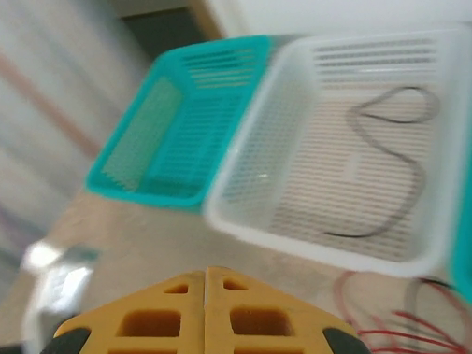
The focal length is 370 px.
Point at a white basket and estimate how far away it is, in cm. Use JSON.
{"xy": [301, 178], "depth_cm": 54.9}
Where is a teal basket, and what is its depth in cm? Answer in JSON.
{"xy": [162, 155], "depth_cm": 73.5}
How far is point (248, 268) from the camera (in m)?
0.511
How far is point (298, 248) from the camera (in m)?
0.382
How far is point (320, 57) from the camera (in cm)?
58.7
